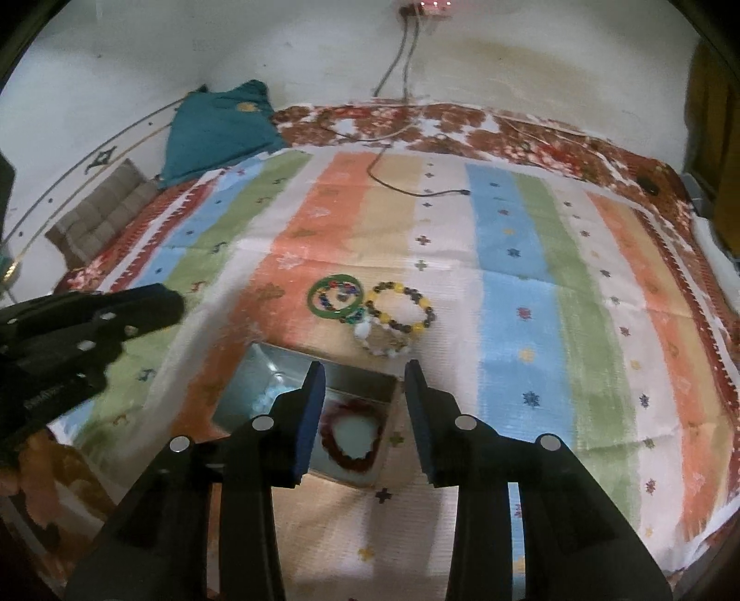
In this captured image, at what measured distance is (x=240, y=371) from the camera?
22.9cm

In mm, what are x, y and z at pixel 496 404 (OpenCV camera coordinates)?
(127, 102, 251)

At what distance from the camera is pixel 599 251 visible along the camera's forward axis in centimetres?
39.5

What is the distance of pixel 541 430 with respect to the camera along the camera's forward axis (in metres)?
0.227

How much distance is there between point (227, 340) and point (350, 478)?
21.1 centimetres

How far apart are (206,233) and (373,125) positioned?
584mm

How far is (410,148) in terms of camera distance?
659 millimetres

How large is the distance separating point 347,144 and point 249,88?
0.609 m

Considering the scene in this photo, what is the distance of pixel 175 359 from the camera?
294mm

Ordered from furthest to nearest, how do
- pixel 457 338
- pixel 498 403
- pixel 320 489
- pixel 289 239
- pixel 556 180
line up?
pixel 556 180 > pixel 289 239 > pixel 457 338 > pixel 498 403 > pixel 320 489

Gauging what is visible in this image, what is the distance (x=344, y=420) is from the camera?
250 mm

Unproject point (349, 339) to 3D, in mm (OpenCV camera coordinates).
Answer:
(-22, 41, 317)

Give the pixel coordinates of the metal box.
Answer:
[258,394]

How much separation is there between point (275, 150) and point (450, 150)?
1.585 feet

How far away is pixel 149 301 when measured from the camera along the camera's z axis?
11.0 cm

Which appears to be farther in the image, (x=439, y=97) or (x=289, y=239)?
(x=439, y=97)

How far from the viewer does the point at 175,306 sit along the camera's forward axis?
0.124 metres

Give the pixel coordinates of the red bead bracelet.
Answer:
(354,432)

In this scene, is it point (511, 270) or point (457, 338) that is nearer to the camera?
point (457, 338)

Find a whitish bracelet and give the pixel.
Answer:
(385, 340)
